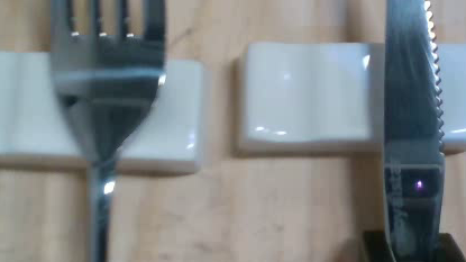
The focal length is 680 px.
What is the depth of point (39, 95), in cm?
19.6
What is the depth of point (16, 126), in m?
0.19
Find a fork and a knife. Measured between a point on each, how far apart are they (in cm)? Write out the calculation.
Fork: at (103, 70), depth ≈ 19.0 cm
Knife: at (410, 93), depth ≈ 17.8 cm
Difference across the image ≈ 8.4 cm
Depth difference = 19.0 - 17.8 = 1.2 cm
Total distance = √(difference across the image² + depth difference²) = √(8.4² + 1.2²) = 8.5 cm
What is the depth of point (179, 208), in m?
0.21
